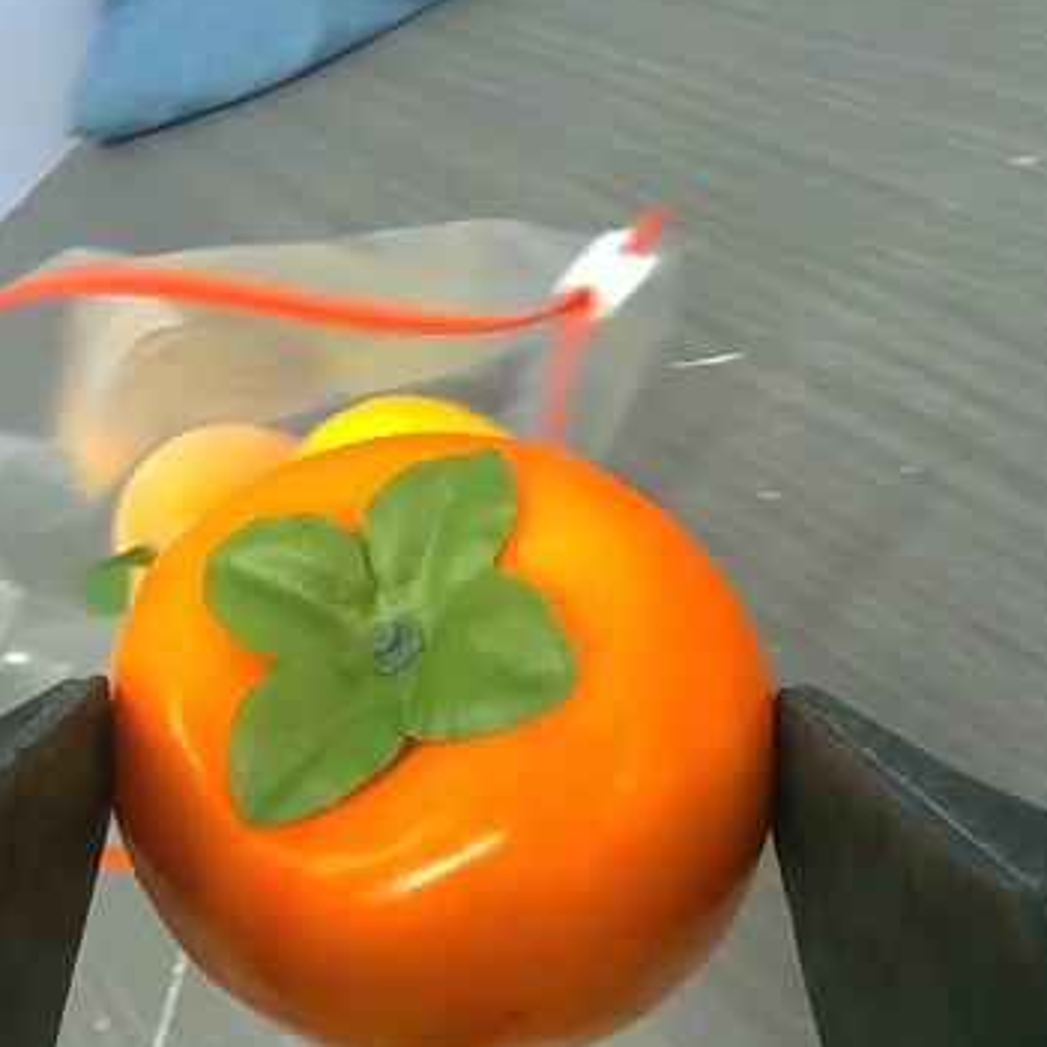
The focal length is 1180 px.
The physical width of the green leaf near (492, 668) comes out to 17 mm.
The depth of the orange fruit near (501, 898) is 115 mm.
